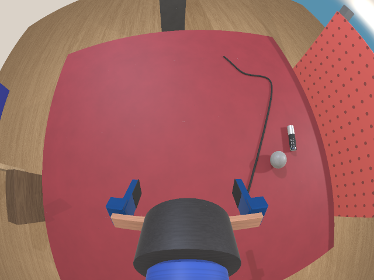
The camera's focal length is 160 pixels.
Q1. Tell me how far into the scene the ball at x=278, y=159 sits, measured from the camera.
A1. ~29.6 cm.

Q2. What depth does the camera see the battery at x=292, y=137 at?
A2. ~33.5 cm.

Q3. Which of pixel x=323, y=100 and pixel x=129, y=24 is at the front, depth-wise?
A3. Pixel x=323, y=100.

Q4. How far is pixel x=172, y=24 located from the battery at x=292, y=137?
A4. ~140.3 cm.

